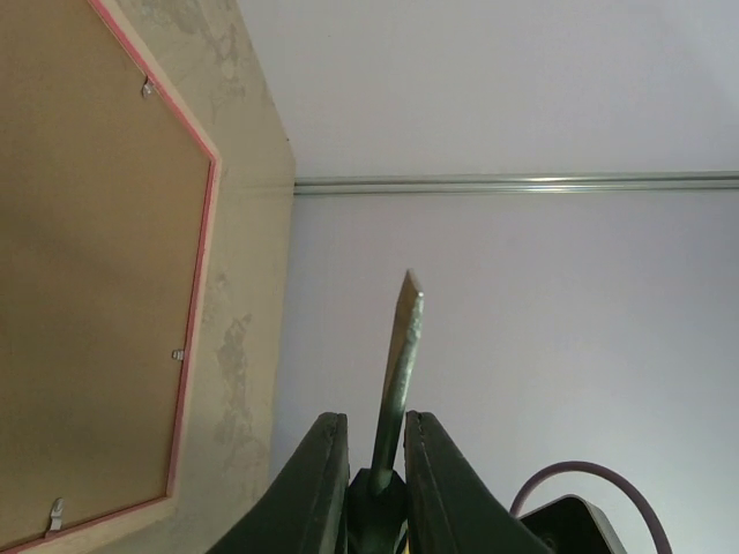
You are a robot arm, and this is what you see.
(1) What's nearer the camera in this picture, the surface at 550,53 or the surface at 591,364?
A. the surface at 591,364
B. the surface at 550,53
Solution: B.
(2) between the surface at 363,450 and the surface at 420,259 which is further from camera
A. the surface at 420,259
B. the surface at 363,450
Solution: A.
(3) need distance the surface at 550,53 to the surface at 420,259
A. 58cm
B. 40cm
C. 85cm
D. 124cm
Solution: B.
(4) How much farther off is the surface at 285,227 than the surface at 333,533?
A. 26cm
B. 123cm
C. 74cm
D. 44cm
Solution: C.
(5) depth of the surface at 293,99
A. 123cm
B. 71cm
C. 40cm
D. 215cm
Solution: B.
(6) The surface at 591,364 from the surface at 363,450, distance?
A. 42cm
B. 80cm
Solution: A.
(7) What is the Euclidean distance between the surface at 285,227 and the surface at 293,99?
A. 21cm
B. 12cm
Solution: A.
